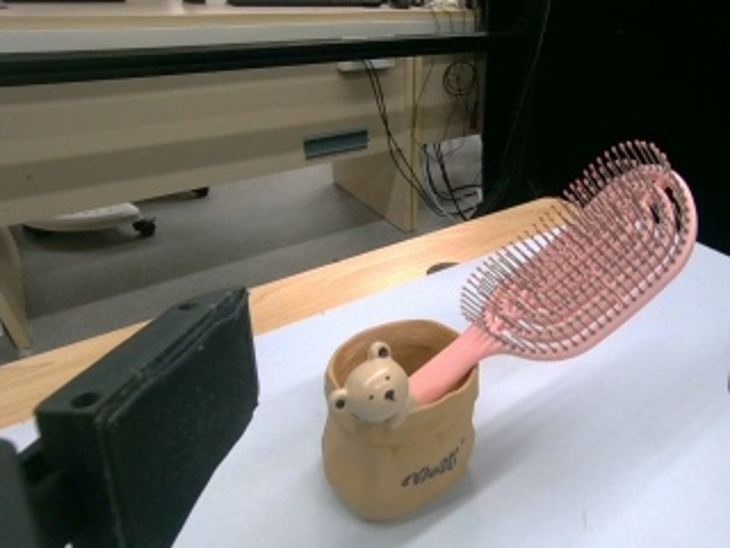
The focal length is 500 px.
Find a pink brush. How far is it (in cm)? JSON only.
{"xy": [560, 288], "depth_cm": 24.6}
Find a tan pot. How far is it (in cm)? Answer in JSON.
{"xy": [391, 466], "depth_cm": 23.8}
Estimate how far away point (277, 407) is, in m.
0.324
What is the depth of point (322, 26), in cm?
125.9
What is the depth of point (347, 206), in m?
2.016
